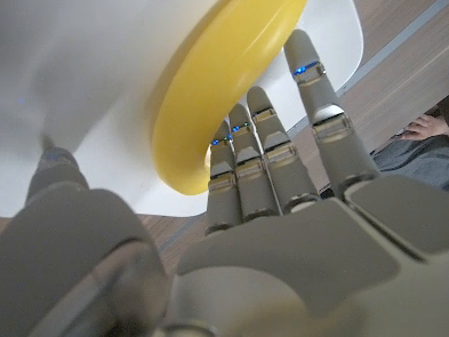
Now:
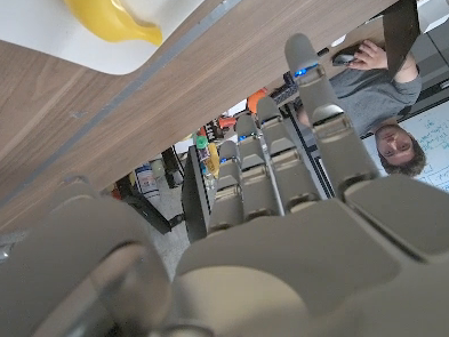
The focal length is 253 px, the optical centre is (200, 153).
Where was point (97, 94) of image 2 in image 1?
[163, 231]
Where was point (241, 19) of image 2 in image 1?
[310, 136]
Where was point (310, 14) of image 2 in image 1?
[377, 115]
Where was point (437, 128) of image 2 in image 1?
out of view
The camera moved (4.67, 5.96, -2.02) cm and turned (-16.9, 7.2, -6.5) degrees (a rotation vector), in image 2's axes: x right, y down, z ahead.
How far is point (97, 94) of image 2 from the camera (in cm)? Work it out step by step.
Same point in image 1: (163, 231)
Lens distortion: small, but non-square pixels can throw off triangulation
Depth ≈ 34.0 cm
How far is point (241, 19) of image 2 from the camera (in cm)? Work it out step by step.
Same point in image 1: (310, 136)
Lens distortion: small, but non-square pixels can throw off triangulation
Depth ≈ 31.8 cm
